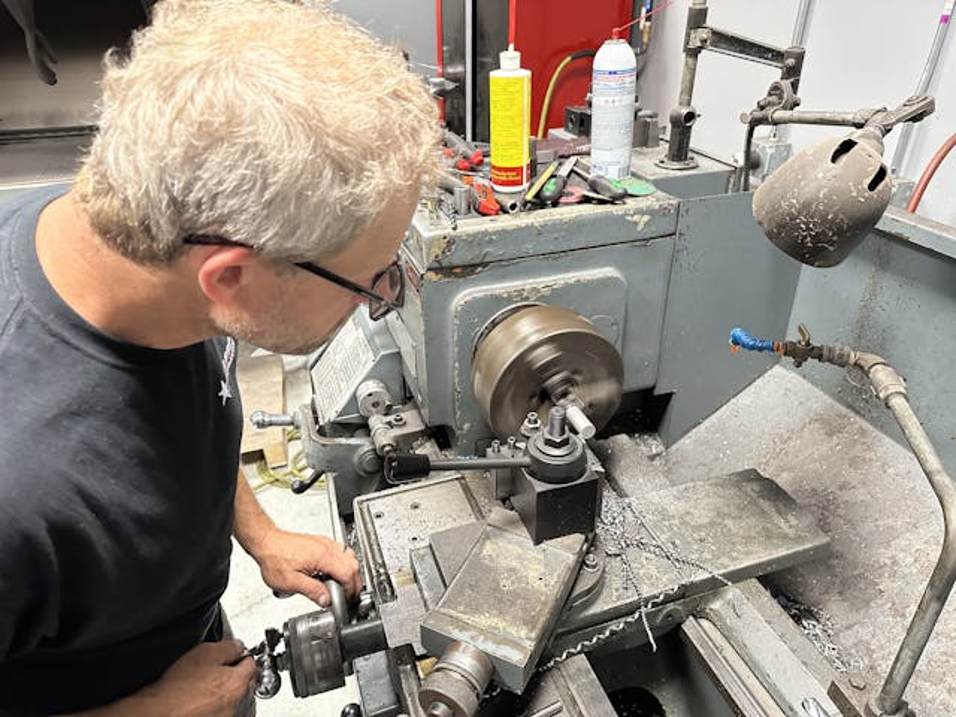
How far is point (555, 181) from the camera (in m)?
1.166
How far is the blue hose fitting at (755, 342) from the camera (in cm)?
98.9
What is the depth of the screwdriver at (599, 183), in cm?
118.7
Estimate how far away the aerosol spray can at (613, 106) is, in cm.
118.5
